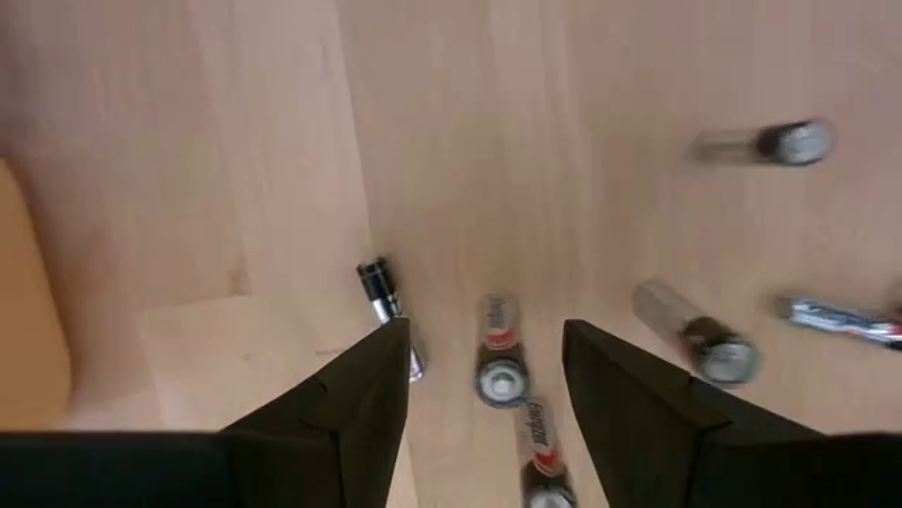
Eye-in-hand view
Query: Right or left: which way to slide the gripper toward the small battery at <722, 353>?
Result: Right
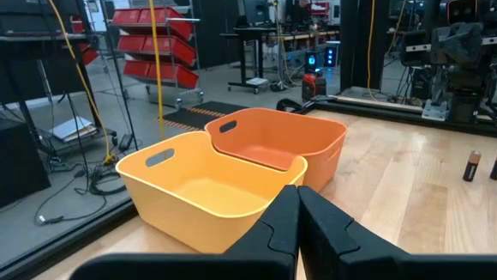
Query: Right or left: which way to slide the gripper toward the small battery at <475, 155>?
Result: Right
